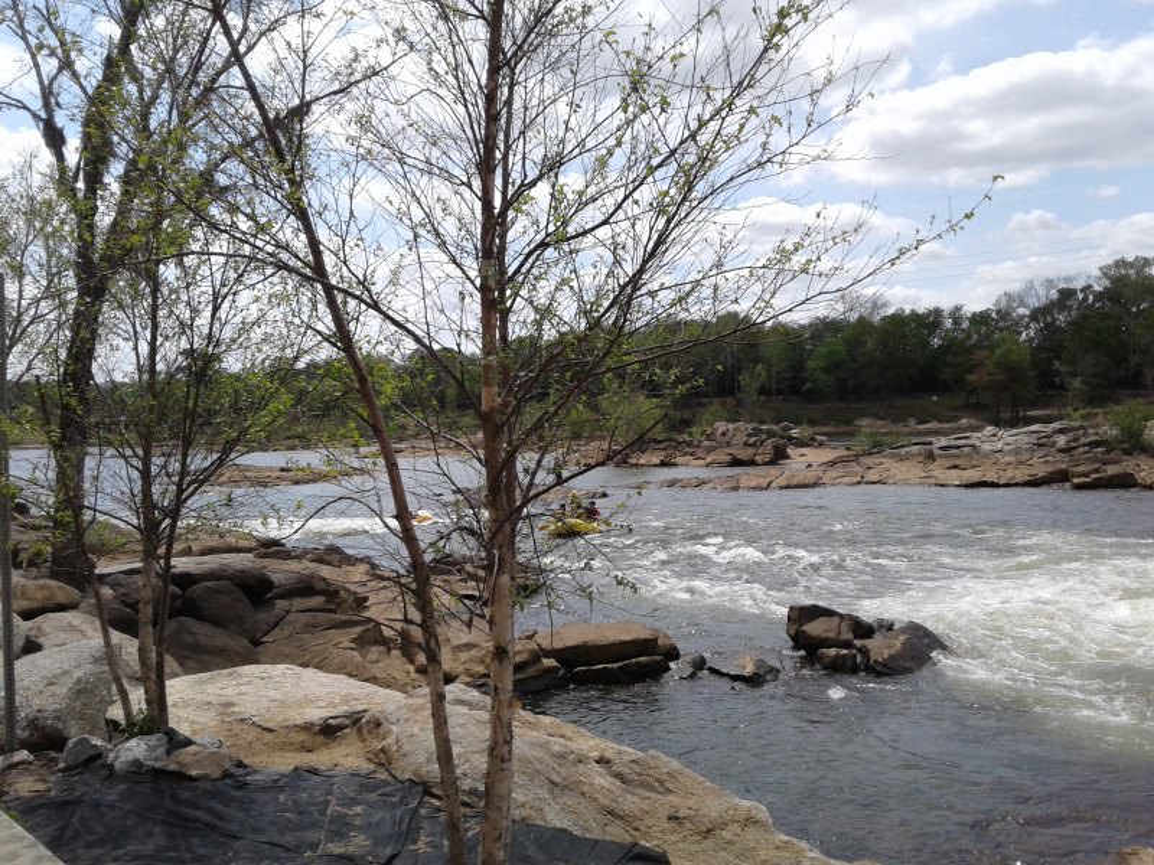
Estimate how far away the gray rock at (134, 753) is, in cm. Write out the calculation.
Edge pixels: (108, 758), (168, 749)
Physical size ≈ 37.9 cm
Size in pixels = sqrt((168 - 108)^2 + (758 - 749)^2) = 61 px
Focal length ≈ 980 px
Depth = focal length * physical size / size in pixels = 980 * 37.9 / 61 = 608.9 cm
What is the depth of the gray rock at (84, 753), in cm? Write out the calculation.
Edge pixels: (58, 766), (109, 744)
Physical size ≈ 34.9 cm
Size in pixels = sqrt((109 - 58)^2 + (766 - 744)^2) = 56 px
Depth = focal length * physical size / size in pixels = 980 * 34.9 / 56 = 610.8 cm
